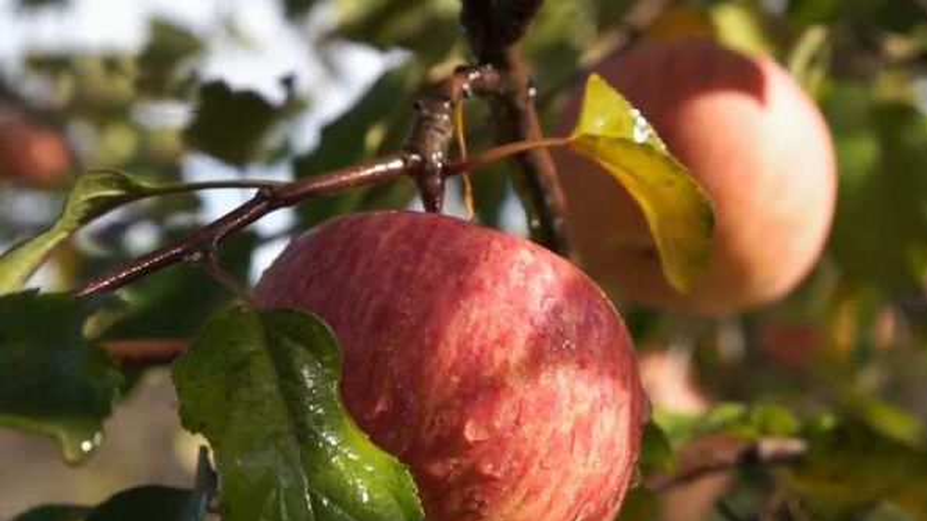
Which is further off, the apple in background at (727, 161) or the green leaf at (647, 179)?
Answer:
the apple in background
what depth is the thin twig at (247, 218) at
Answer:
about 518 mm
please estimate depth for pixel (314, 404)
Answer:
about 487 mm
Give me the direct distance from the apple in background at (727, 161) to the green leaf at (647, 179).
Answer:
about 175 mm
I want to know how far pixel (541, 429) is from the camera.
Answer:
about 515 mm
